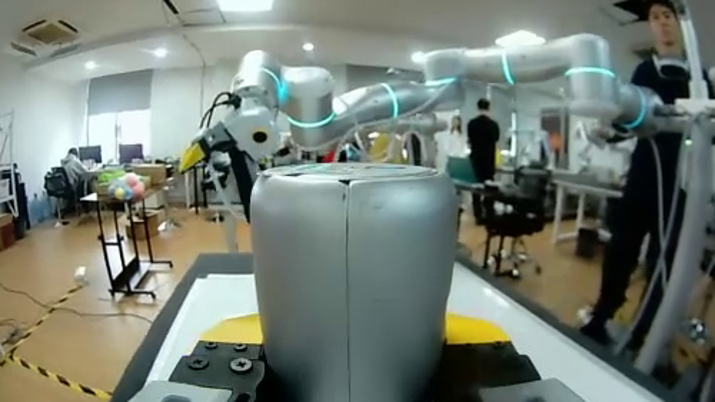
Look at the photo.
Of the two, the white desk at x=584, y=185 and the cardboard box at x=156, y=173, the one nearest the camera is the cardboard box.
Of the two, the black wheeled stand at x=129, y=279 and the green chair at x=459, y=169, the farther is the green chair.
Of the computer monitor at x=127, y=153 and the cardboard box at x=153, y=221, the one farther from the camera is the computer monitor.
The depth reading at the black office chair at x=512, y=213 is 2229 mm.
